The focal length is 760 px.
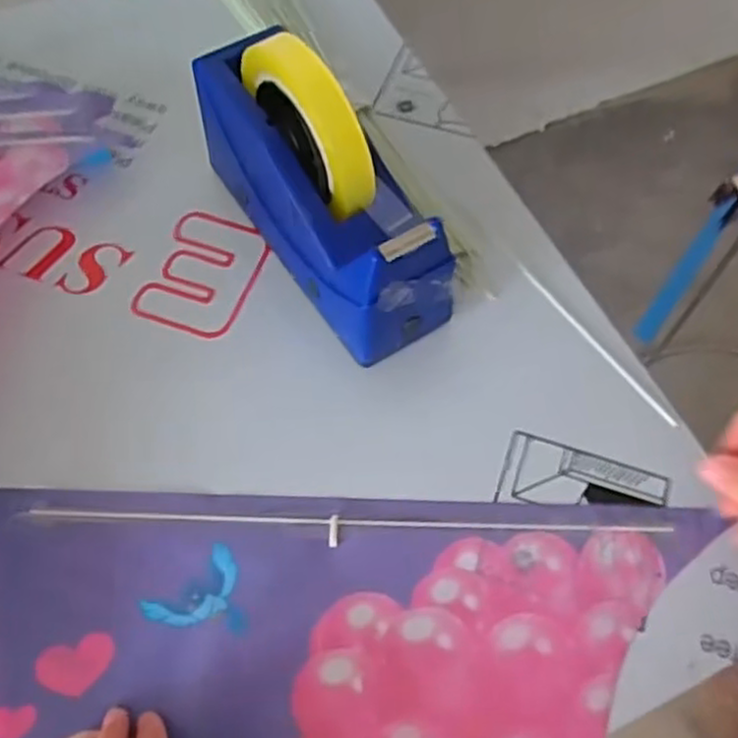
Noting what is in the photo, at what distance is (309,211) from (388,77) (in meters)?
0.23

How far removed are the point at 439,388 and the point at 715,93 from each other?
1107 mm

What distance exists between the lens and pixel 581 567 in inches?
16.20

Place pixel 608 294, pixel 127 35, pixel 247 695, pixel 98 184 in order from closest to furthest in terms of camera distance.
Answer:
1. pixel 247 695
2. pixel 98 184
3. pixel 127 35
4. pixel 608 294

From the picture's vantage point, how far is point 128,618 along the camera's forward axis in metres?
0.40

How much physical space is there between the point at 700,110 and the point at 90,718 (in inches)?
51.08

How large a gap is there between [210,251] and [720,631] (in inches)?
15.23

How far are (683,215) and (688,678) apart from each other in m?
0.95

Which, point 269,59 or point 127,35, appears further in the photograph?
point 127,35

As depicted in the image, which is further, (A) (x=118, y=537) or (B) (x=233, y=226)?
(B) (x=233, y=226)

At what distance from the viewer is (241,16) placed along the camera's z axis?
62.8cm

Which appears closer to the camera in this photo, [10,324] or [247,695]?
[247,695]

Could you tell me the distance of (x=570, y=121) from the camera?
126.2 centimetres

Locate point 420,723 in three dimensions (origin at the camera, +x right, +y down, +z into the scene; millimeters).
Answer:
(25, 174, 371)

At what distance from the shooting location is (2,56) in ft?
2.01

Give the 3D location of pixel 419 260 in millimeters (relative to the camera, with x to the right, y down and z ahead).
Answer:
(28, -60, 418)

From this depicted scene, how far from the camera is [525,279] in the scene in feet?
1.66

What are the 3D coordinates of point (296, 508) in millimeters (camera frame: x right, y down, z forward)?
(-41, 79, 428)

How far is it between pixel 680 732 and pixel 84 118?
541 millimetres

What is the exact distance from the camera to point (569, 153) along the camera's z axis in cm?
124.7

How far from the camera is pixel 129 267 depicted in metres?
0.51

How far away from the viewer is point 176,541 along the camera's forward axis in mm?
417

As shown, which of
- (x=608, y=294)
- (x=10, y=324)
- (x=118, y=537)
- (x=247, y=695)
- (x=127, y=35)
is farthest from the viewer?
(x=608, y=294)
